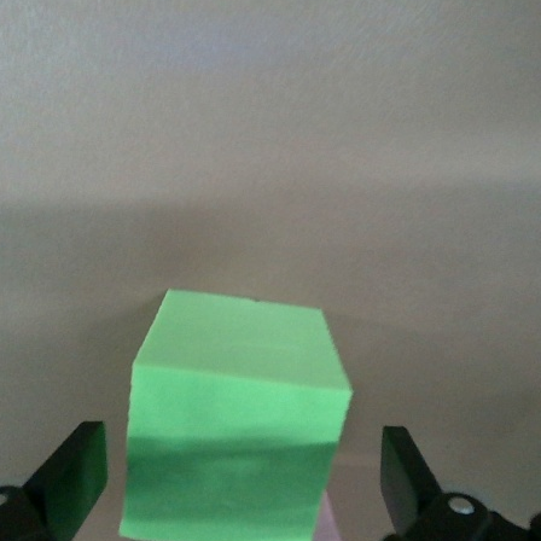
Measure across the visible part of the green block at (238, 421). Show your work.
True size: about 5.6 cm
Edge pixels: (130, 412), (340, 431)
Size in the image = sqrt((340 - 130)^2 + (431 - 412)^2) = 211 px
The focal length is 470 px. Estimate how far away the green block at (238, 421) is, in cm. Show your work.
Distance = focal length * true size / size in the image = 470 * 5.6 / 211 = 12.5 cm
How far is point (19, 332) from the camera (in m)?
0.177
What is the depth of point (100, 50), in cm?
14.8
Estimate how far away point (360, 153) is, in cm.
16.3
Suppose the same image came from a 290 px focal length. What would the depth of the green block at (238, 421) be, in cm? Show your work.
Distance = focal length * true size / size in the image = 290 * 5.6 / 211 = 7.7 cm
